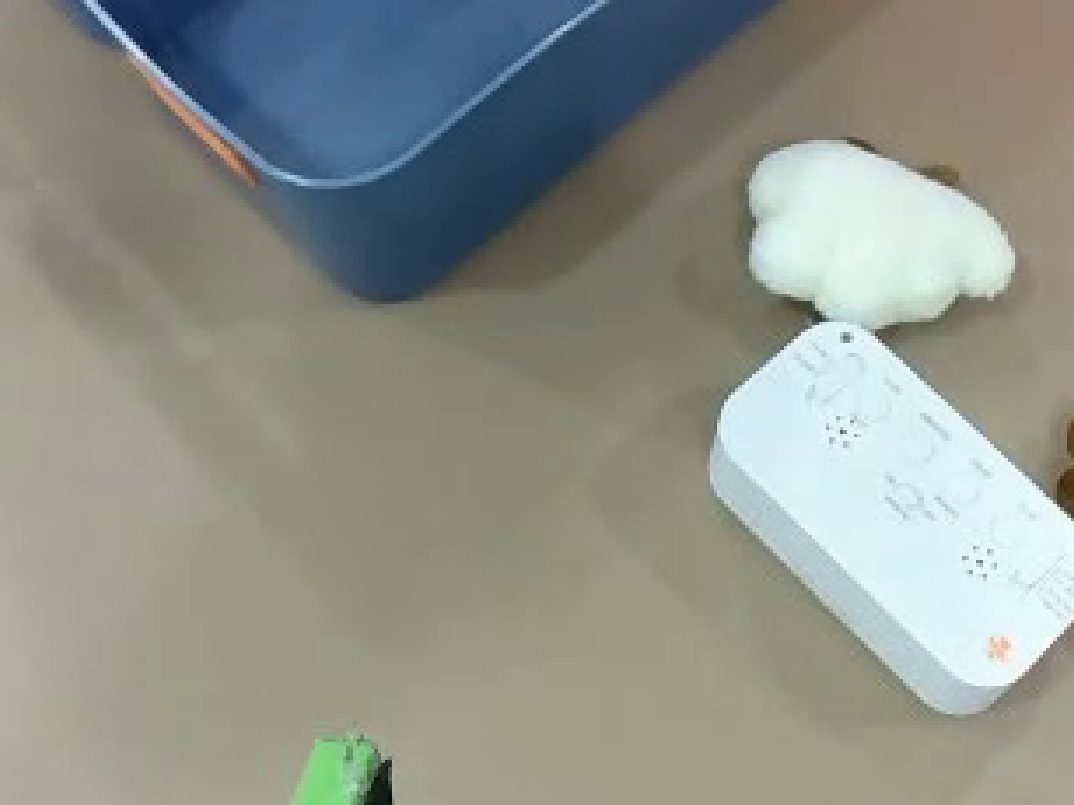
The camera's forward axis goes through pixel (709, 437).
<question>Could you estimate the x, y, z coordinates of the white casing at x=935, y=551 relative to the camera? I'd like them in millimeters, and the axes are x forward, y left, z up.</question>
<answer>(409, -74, -37)</answer>
